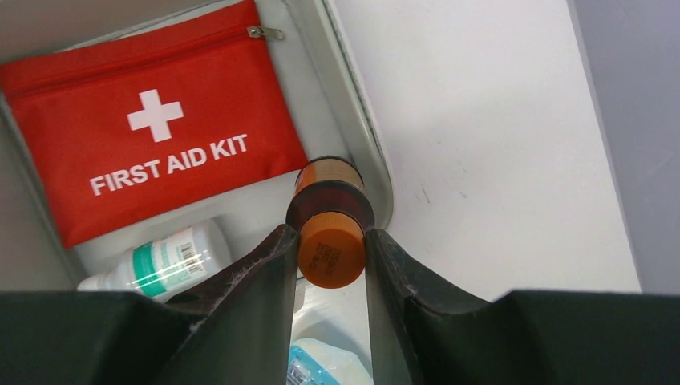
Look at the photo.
Pixel (290, 52) — depth? 28.2 cm
Depth reading at pixel (584, 253)? 33.8 cm
How far is pixel (290, 52) from pixel (370, 34)? 7.2 cm
In the actual world, pixel (584, 253) is how far from pixel (172, 218)? 38.4 cm
distance camera pixel (172, 218) 27.7 cm
Find the depth of pixel (497, 30). 31.4 cm
What depth would a depth sensor at the camera report for pixel (565, 86)? 32.6 cm
Depth of pixel (212, 252) from the viewer? 24.6 cm
